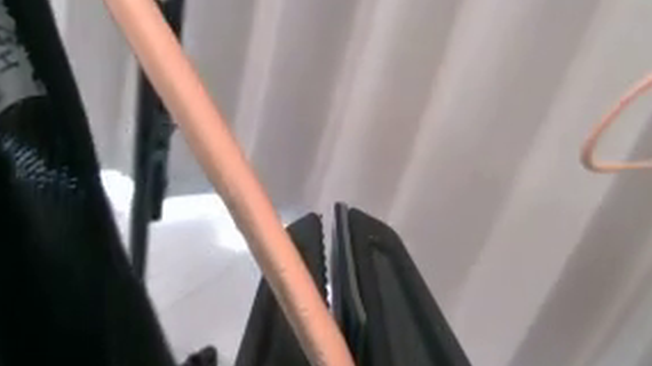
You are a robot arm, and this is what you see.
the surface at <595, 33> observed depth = 1.03 m.
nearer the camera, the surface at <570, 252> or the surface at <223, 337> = The surface at <570, 252>.
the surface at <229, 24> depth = 1.41 m.
